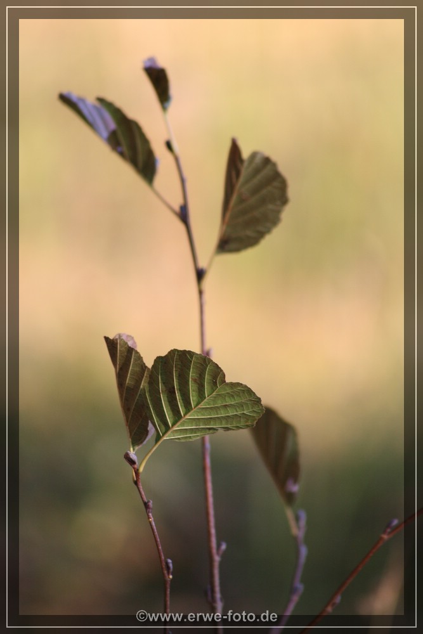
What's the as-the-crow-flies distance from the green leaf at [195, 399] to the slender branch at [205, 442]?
around 62 mm

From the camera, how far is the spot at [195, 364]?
around 381 mm

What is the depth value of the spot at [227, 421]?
around 391 mm

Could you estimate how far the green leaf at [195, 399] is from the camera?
around 391 mm

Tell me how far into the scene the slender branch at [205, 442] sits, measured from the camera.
around 447 mm

